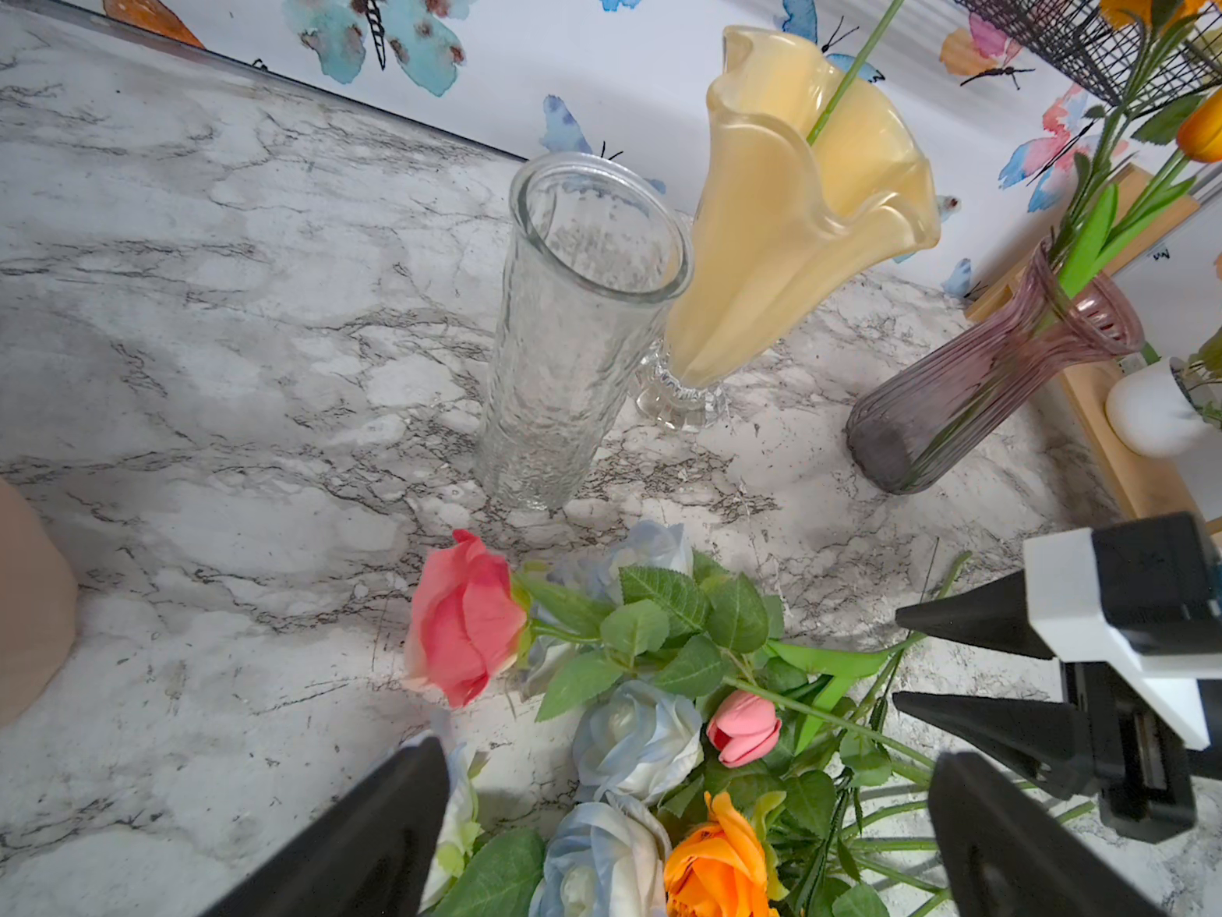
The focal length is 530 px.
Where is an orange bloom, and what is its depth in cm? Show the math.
Location: (718, 862)
Opposite edges: (664, 874), (766, 860)
Apparent size = sqrt((766 - 664)^2 + (874 - 860)^2) = 103 px
True size: about 4.5 cm
Distance from the camera = focal length * true size / apparent size = 530 * 4.5 / 103 = 23.2 cm
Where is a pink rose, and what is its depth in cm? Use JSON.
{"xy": [464, 609], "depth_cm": 21.9}
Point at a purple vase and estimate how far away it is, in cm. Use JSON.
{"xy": [921, 420], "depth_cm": 43.1}
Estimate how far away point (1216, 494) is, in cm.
57.5
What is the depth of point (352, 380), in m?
0.345
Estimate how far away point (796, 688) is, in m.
0.315
